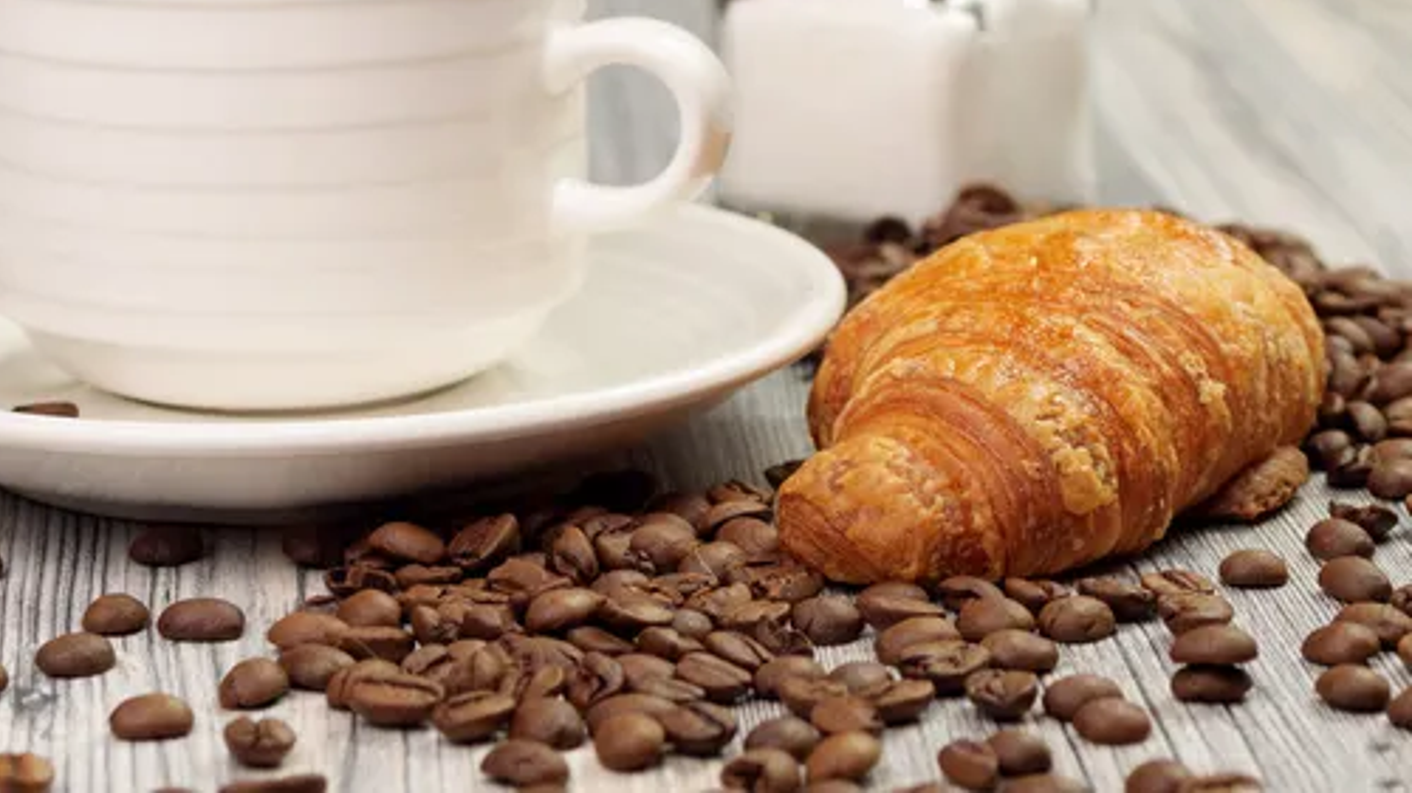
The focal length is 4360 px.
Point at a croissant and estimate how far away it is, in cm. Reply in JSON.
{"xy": [1049, 396], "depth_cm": 55.9}
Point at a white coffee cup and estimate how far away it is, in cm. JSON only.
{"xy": [300, 136], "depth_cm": 57.0}
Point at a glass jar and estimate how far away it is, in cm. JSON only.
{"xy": [902, 46], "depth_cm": 71.8}
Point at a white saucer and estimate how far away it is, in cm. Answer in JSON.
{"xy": [255, 469], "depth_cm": 55.7}
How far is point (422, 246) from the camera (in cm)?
57.9
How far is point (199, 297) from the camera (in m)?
0.58
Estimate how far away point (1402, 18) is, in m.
0.93
